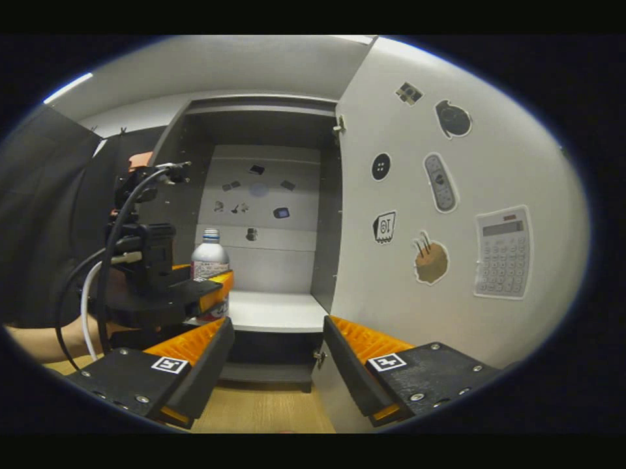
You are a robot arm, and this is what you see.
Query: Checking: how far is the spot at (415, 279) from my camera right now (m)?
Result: 0.161
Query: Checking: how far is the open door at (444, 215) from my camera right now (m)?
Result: 0.133
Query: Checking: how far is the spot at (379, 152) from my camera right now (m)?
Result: 0.235
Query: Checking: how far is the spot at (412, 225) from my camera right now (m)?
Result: 0.175
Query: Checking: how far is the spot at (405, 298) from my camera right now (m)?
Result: 0.170
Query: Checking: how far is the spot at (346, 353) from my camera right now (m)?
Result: 0.097
